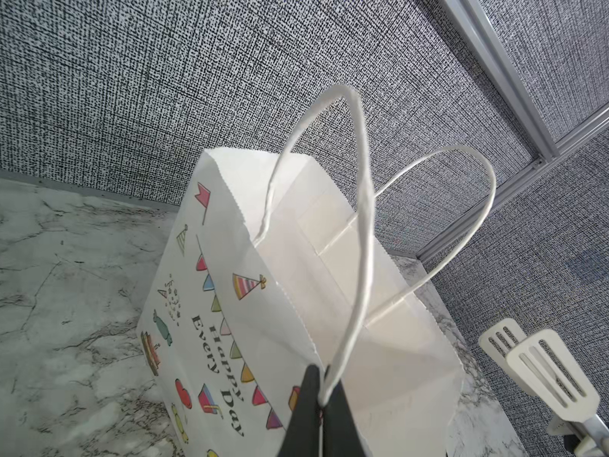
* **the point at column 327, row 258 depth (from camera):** 25 centimeters
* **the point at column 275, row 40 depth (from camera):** 35 centimeters
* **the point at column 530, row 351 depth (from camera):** 25 centimeters
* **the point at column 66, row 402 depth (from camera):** 25 centimeters
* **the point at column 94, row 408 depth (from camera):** 26 centimeters
